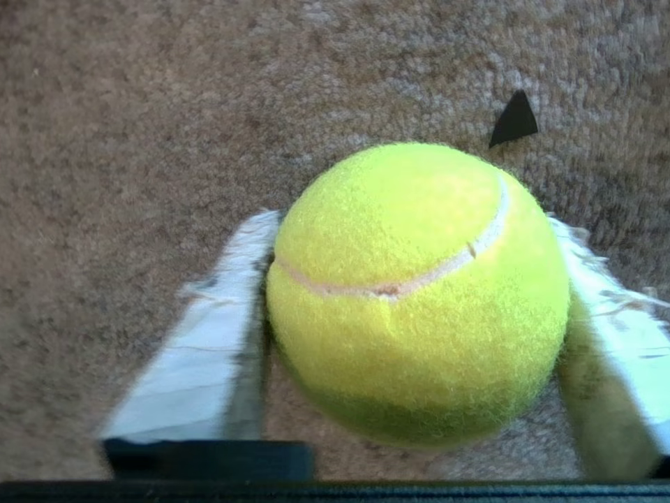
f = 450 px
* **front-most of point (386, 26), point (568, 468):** Point (386, 26)
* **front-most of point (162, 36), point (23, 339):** Point (162, 36)
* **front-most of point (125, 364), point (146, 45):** Point (146, 45)
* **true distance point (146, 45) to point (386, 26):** 3 inches
